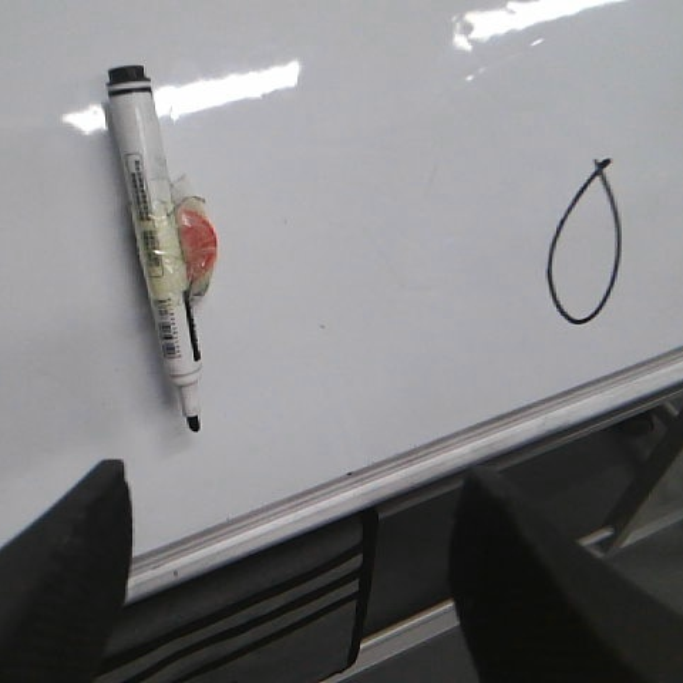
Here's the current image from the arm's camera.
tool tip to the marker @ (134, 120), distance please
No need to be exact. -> approx. 166 mm
